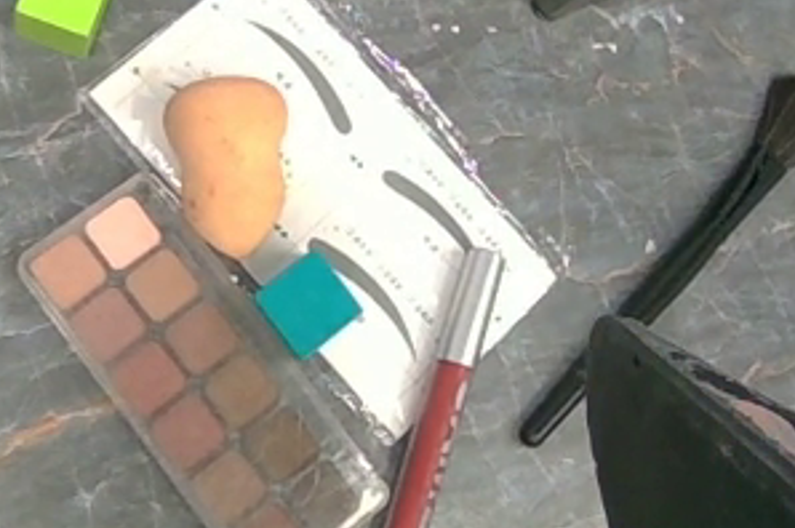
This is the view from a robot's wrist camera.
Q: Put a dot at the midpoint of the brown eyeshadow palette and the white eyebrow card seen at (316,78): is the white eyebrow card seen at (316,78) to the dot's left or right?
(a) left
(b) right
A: (b)
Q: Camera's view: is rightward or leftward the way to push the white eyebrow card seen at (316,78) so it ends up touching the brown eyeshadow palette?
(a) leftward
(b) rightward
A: (a)
